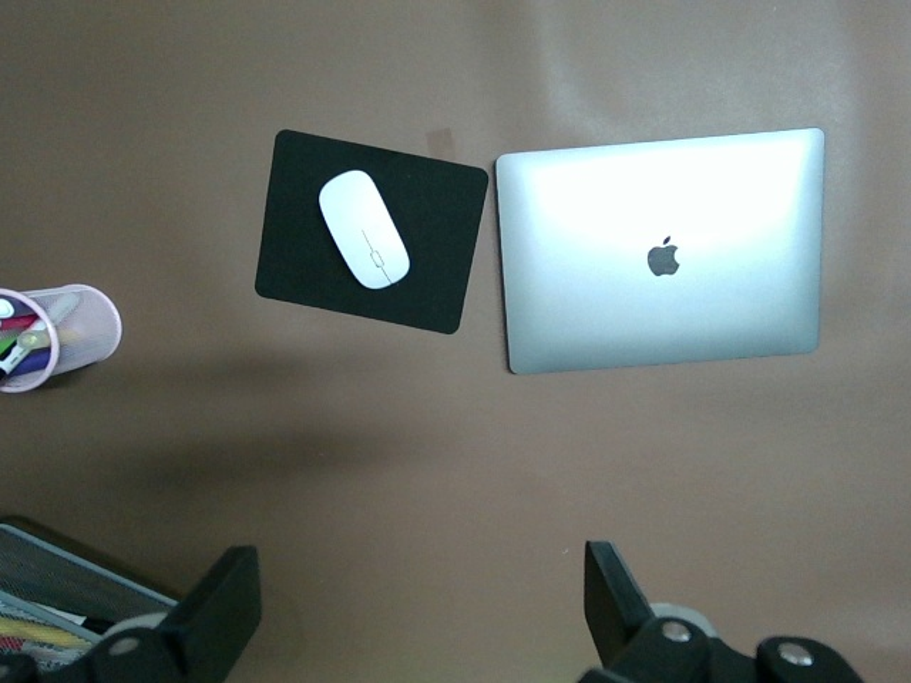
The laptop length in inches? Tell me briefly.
11.8 in or so.
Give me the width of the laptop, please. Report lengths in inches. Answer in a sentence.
That'd be about 8.2 in.
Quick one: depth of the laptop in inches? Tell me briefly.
Around 20.5 in.
